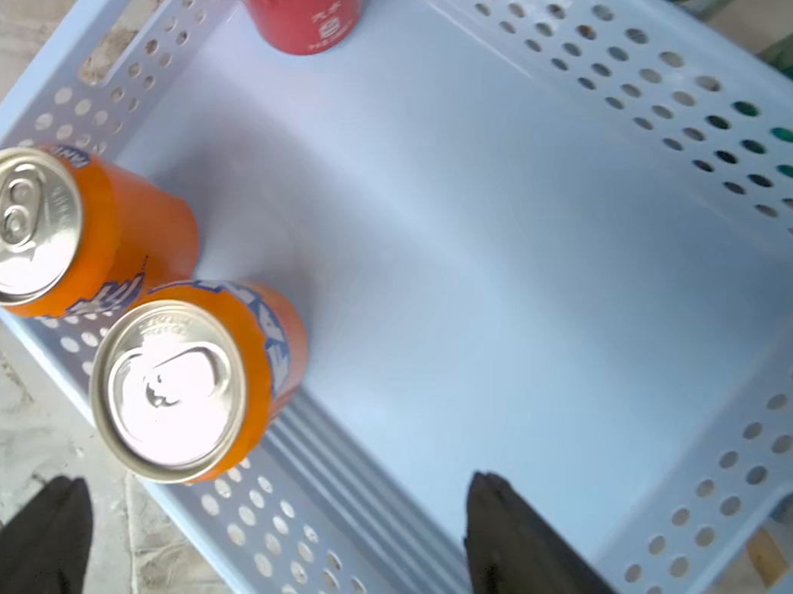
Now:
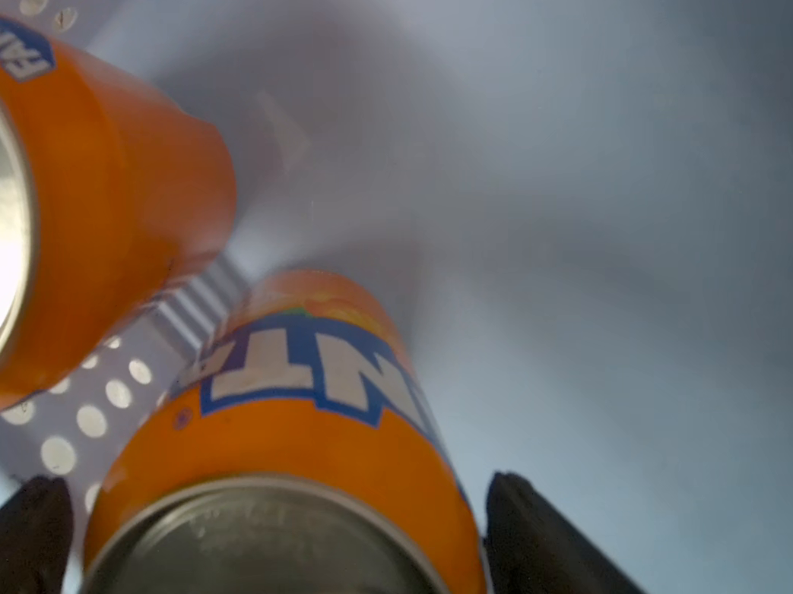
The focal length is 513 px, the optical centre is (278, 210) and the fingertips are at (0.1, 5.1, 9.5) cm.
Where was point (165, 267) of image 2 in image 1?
[143, 263]
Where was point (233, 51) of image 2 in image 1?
[195, 158]
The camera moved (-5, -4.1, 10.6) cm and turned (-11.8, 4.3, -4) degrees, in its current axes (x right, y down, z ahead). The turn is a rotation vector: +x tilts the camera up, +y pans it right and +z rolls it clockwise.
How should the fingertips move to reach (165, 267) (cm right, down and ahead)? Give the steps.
Same point in image 1: (143, 263)
Lens distortion: small
Corrected for the turn = (143, 263) rotated by (11.8, -4.3, 4) degrees = (101, 146)
Disparity in y = 146 − 267 = -121 px
Pixels from centre = 146 − 210 = -64 px
Depth = (focal length × move down − pixels from centre × move ahead) / disparity = (513 × (-4.1) − (-64) × 10.6) / (-121) = (-2103.3 − (-678.4)) / (-121) = -1424.9 / (-121) = 11.8 cm
Right of the camera = (x − centre x) × depth / focal length = (165 − 278) × 11.8 / 513 = -2.6 cm
Down from the camera = (y − centre y) × depth / focal length = (267 − 210) × 11.8 / 513 = 1.3 cm
Offset = (right, down, depth) − fingertips = (-2.6, 1.3, 11.8) − (0.1, 5.1, 9.5) = (-2.7, -3.8, 2.3) cm
Would closing now pinch that exact spot? no
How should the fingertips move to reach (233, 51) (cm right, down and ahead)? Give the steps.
Same point in image 1: (195, 158)
Lens distortion: small
Corrected for the turn = (195, 158) rotated by (11.8, -4.3, 4) degrees = (158, 38)
Disparity in x = 158 − 233 = -75 px
Pixels from centre = 158 − 278 = -120 px
Depth = (focal length × move right − pixels from centre × move ahead) / disparity = (513 × (-5) − (-120) × 10.6) / (-75) = (-2565 − (-1272)) / (-75) = -1293 / (-75) = 17.2 cm
Right of the camera ≈ -1.5 cm
Down from the camera ≈ -5.0 cm
Offset = (right, down, depth) − fingertips = (-1.5, -5.0, 17.2) − (0.1, 5.1, 9.5) = (-1.6, -10.1, 7.7) cm
Would closing now pinch that exact spot? no
